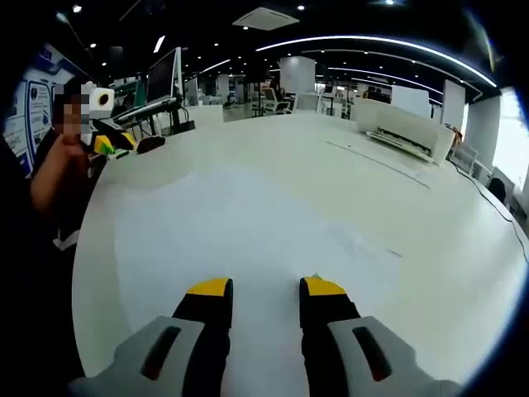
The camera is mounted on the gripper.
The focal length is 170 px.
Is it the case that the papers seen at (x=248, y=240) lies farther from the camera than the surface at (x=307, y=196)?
no

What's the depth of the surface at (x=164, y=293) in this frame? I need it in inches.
4.2 inches

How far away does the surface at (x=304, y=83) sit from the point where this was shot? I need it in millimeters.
4972 millimeters

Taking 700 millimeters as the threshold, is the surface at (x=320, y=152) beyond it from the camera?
no

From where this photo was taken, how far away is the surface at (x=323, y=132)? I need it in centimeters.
53.4 centimeters

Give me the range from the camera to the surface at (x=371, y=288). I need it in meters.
0.109 meters

